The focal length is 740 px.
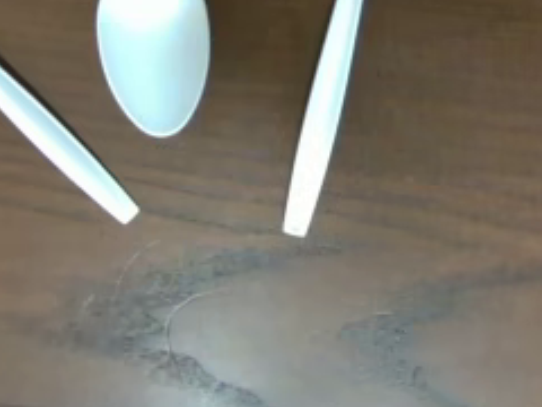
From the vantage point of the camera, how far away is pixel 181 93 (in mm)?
247

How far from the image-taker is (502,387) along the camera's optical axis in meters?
0.262

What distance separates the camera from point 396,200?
0.255m

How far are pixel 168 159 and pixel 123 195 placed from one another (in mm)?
20

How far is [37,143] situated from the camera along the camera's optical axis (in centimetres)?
25.4

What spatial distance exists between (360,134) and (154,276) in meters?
0.087

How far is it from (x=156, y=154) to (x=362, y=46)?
80 mm

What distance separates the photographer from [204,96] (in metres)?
0.252

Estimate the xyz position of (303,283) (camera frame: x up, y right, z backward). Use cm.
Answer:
(-2.8, 1.1, -25.9)

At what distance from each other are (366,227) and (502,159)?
5.2cm

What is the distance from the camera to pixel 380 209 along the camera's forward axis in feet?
0.838

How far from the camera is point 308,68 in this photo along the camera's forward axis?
0.250 meters

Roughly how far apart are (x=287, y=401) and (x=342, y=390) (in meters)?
0.020

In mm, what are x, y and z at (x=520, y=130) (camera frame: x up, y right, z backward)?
(25, 86, -251)

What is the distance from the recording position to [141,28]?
243mm

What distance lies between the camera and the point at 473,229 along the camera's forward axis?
0.255m

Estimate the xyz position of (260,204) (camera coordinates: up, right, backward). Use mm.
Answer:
(0, -4, -256)

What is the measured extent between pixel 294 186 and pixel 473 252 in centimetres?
6.6
